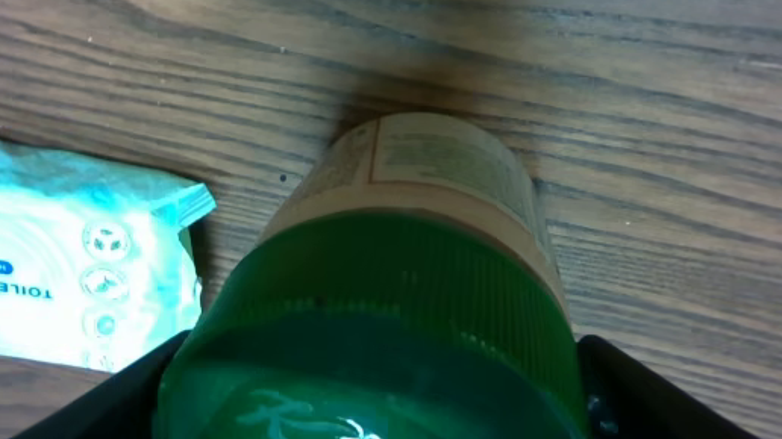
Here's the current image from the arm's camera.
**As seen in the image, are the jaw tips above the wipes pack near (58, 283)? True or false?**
False

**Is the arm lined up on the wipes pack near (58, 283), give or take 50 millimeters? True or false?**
False

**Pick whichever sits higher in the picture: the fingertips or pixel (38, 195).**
Pixel (38, 195)

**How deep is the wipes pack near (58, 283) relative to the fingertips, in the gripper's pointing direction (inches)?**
1.9 inches

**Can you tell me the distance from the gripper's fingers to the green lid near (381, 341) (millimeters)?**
38 millimeters

